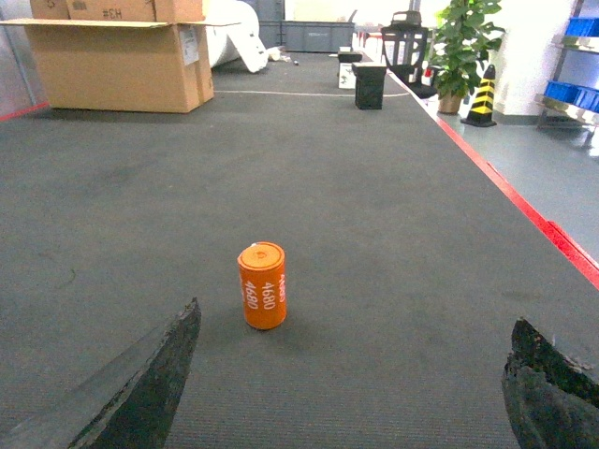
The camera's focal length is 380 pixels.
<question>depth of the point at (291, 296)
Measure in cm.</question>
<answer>43.0 centimetres</answer>
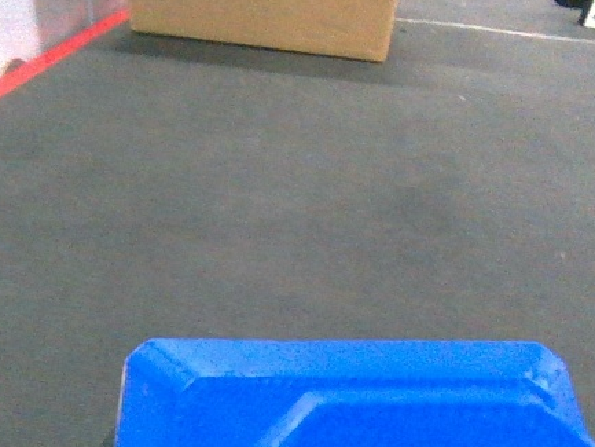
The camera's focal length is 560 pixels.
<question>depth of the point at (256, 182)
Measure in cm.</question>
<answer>58.0 centimetres</answer>
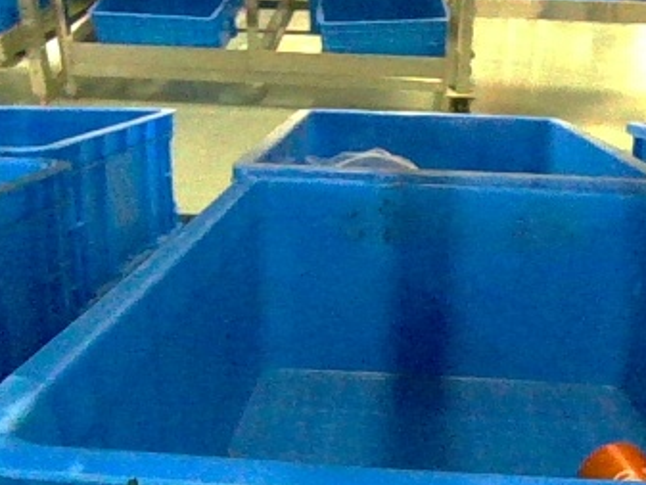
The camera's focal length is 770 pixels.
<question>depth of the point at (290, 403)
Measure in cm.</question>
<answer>55.6 centimetres</answer>
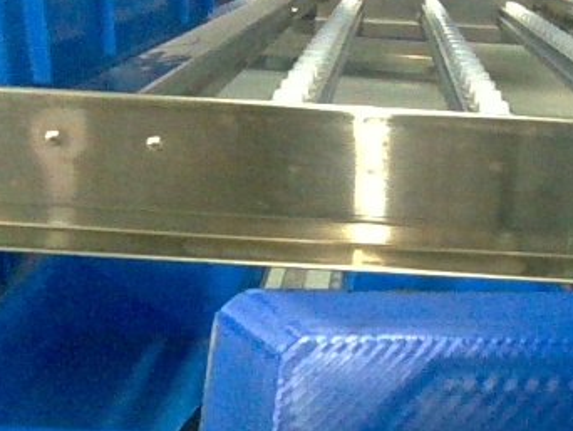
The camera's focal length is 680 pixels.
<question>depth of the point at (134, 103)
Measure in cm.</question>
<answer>37.0 centimetres</answer>
